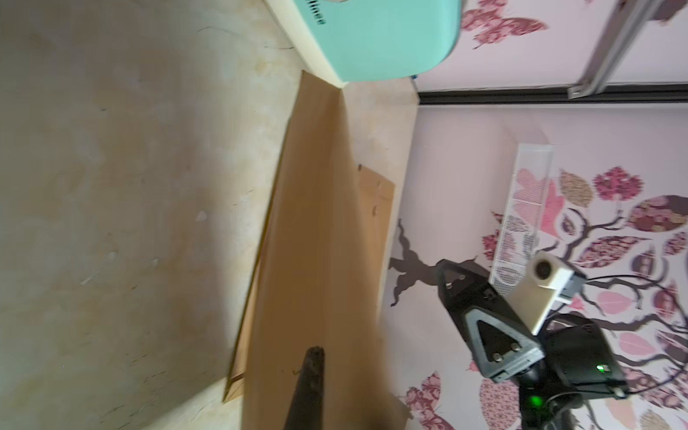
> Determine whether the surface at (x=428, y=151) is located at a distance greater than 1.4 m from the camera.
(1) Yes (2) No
(2) No
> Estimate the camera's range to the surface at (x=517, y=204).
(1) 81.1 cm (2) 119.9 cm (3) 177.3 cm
(1) 81.1 cm
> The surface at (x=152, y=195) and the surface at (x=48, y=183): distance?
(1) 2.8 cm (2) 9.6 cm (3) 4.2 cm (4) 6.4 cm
(4) 6.4 cm
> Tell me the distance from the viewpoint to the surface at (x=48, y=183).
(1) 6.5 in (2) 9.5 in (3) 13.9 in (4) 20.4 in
(1) 6.5 in
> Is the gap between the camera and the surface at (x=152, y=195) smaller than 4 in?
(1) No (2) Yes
(1) No
